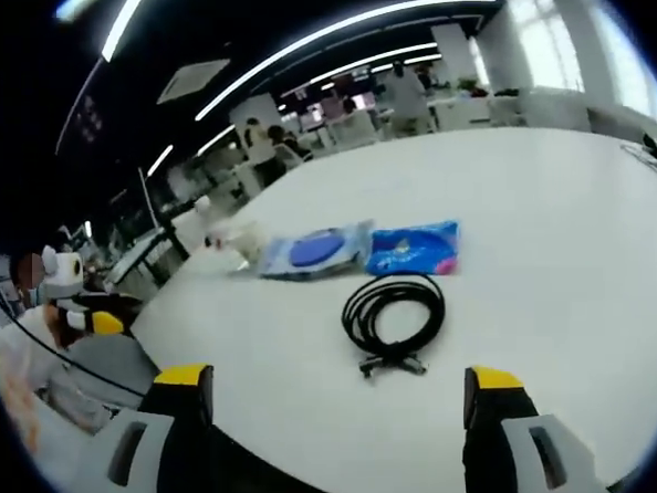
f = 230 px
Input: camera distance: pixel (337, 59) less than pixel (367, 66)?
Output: No
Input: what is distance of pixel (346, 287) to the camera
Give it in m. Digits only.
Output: 0.32
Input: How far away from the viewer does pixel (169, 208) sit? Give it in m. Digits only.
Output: 4.28
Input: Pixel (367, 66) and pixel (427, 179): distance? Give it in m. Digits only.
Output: 3.20
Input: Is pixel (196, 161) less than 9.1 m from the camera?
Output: Yes
